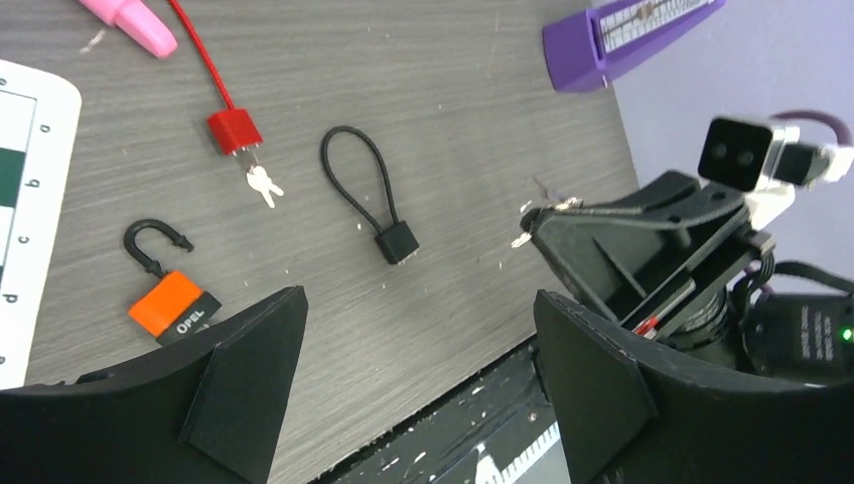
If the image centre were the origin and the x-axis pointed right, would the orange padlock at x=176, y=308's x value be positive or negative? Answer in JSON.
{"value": "negative"}
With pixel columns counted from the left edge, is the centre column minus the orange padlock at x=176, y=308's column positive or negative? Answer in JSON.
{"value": "positive"}
